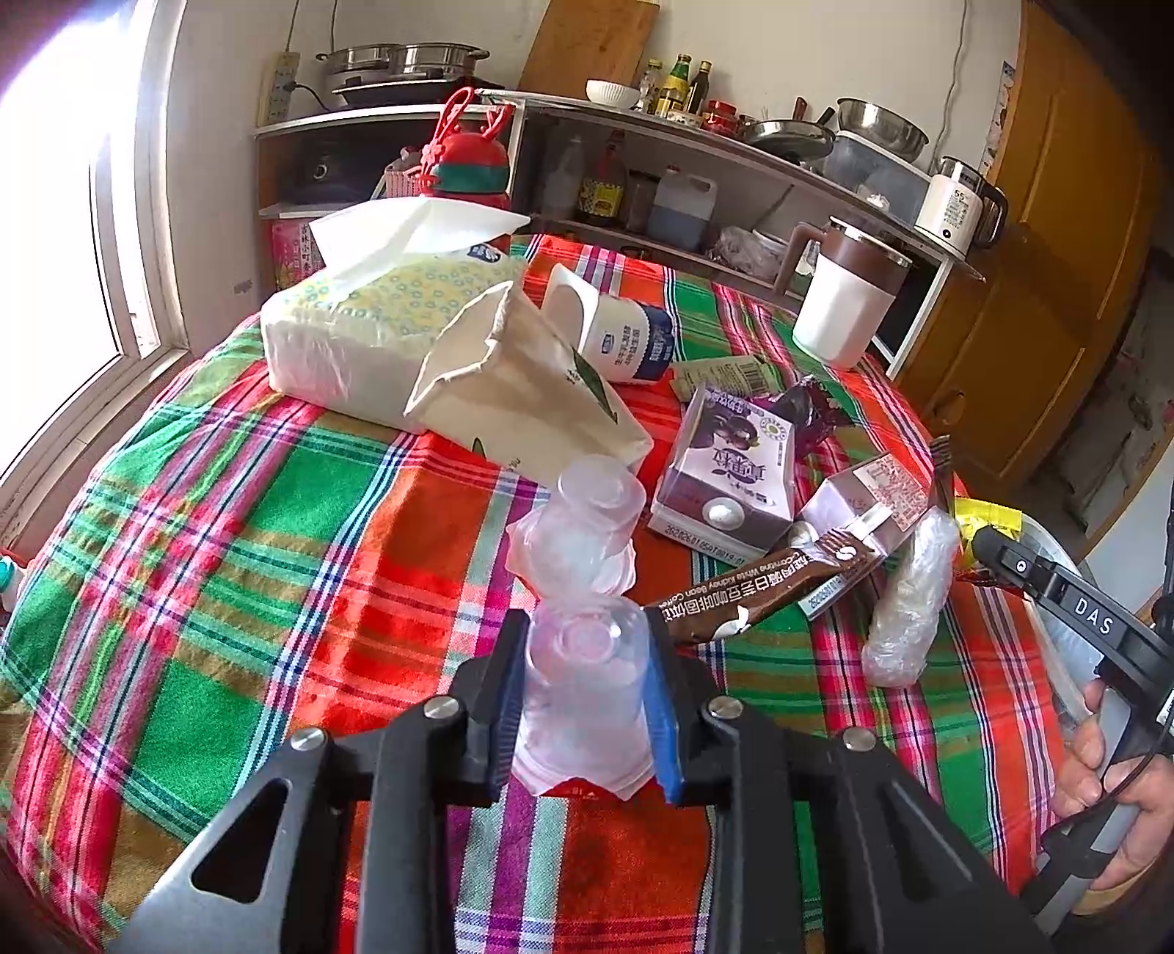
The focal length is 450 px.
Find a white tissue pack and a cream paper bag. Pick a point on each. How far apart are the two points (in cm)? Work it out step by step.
White tissue pack: at (348, 339), depth ~ 15.9 cm
Cream paper bag: at (503, 385), depth ~ 15.6 cm
Gap in the image plane ~ 7.2 cm
Depth gap = 15.9 - 15.6 = 0.3 cm
Straight-line distance = sqrt(gap in the image plane**2 + depth gap**2) = sqrt(7.2**2 + 0.3**2) = 7.2 cm
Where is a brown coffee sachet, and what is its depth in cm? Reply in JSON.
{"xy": [727, 604], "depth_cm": 13.9}
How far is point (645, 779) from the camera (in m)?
0.101
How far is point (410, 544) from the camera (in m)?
0.151
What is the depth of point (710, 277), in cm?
108.5
